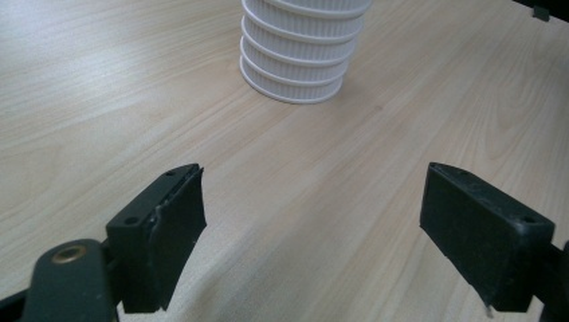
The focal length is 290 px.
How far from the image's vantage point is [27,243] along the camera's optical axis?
0.120m

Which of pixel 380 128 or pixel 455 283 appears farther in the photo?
pixel 380 128

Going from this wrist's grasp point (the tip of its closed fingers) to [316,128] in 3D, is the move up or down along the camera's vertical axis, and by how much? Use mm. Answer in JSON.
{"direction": "up", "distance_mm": 29}

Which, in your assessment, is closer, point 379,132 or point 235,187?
point 235,187

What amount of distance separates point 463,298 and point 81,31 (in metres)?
0.293

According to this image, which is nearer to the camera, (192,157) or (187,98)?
(192,157)

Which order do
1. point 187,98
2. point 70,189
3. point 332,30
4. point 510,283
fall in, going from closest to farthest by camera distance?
point 510,283 → point 70,189 → point 332,30 → point 187,98

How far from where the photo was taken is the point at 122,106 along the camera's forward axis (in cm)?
17.4

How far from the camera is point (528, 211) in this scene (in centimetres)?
6.5

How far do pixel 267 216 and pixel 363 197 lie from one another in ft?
0.180

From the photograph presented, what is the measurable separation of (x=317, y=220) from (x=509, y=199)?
0.291 ft

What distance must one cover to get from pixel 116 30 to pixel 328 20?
0.167 metres

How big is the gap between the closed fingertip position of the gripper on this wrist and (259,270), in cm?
4.8

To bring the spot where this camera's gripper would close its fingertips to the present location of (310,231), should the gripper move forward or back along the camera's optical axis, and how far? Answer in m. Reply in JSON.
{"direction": "forward", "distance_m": 0.030}

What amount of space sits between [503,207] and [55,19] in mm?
293

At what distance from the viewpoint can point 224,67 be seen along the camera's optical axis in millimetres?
214

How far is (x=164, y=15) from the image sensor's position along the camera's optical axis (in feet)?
0.804

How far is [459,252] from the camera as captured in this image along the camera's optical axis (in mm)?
78

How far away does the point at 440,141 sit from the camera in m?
0.202

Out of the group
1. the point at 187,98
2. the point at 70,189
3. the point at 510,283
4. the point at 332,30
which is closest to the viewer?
the point at 510,283

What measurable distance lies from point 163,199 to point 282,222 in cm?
8.0

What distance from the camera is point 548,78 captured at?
28.9 centimetres

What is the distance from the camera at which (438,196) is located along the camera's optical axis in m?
0.087

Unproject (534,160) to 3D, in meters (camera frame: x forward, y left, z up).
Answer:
(0.206, -0.178, 0.001)

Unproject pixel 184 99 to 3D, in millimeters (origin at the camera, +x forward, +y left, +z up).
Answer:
(186, 64, 39)

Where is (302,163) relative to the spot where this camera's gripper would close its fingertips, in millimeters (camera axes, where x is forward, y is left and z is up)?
(56, -1, 6)

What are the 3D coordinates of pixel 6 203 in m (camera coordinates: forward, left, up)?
(0.128, 0.124, -0.019)
